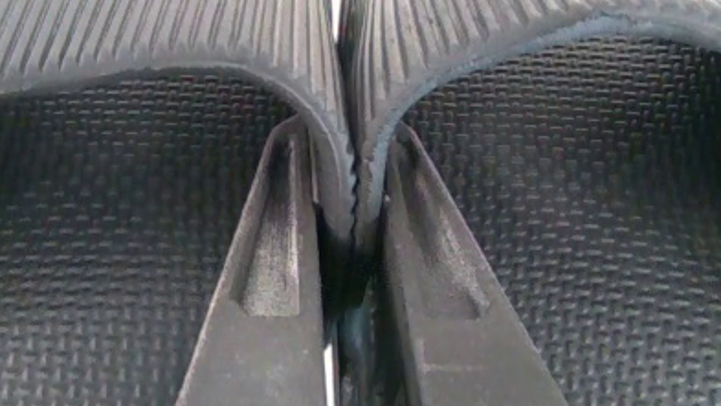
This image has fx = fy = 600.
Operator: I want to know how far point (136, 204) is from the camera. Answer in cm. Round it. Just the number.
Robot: 12
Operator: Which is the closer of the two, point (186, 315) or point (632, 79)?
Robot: point (186, 315)
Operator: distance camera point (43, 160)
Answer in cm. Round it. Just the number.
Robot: 12
